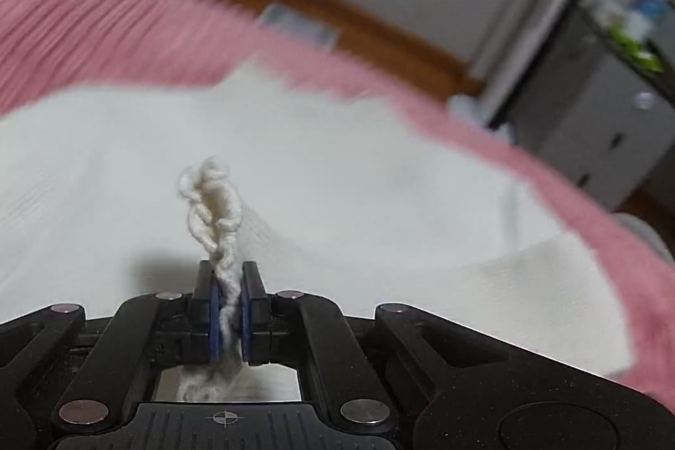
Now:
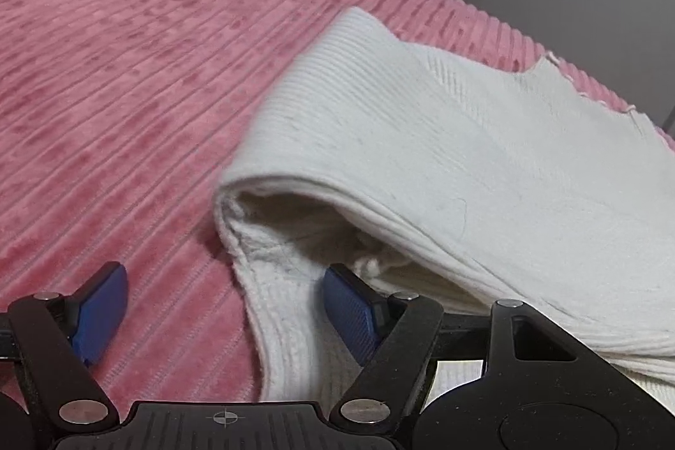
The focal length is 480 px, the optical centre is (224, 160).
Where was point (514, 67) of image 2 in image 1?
[211, 78]
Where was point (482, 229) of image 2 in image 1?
hidden
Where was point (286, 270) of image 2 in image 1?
out of view
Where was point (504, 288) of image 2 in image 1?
hidden
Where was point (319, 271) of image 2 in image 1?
out of view
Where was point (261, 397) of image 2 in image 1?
out of view
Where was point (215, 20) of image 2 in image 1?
out of view
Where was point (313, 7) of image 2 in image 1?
out of view
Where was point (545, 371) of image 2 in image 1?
on the gripper
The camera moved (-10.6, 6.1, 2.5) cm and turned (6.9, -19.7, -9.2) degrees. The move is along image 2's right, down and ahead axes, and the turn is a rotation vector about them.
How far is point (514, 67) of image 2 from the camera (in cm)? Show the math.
Same point in image 1: (211, 78)
Lens distortion: too large to triangulate
Depth ≈ 32.0 cm
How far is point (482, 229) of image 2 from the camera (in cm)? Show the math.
Same point in image 1: hidden, so can't triangulate
Depth ≈ 16.0 cm
